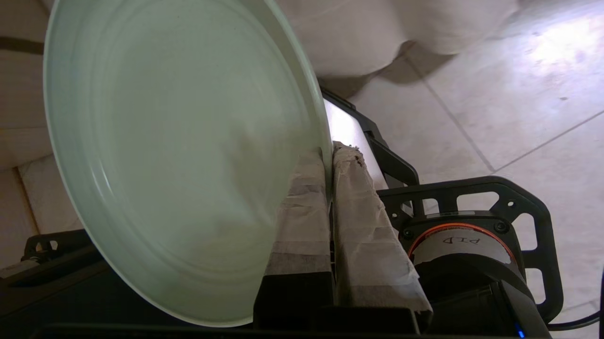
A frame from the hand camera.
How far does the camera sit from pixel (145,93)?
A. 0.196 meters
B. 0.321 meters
A

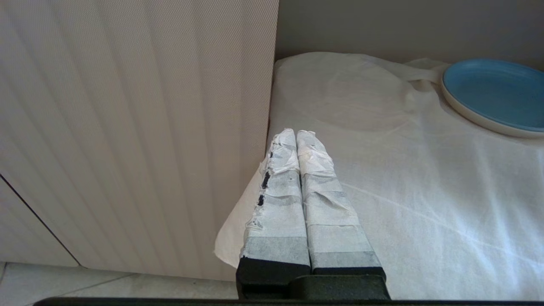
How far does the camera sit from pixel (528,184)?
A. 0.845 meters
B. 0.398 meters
B

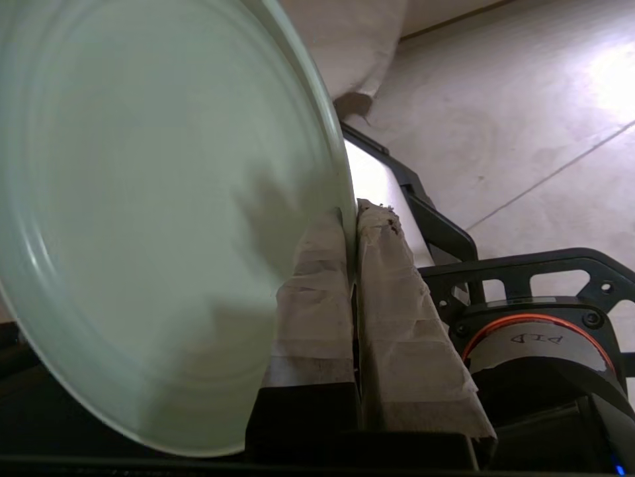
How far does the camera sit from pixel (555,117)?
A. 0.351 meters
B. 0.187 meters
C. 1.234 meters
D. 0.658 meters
D

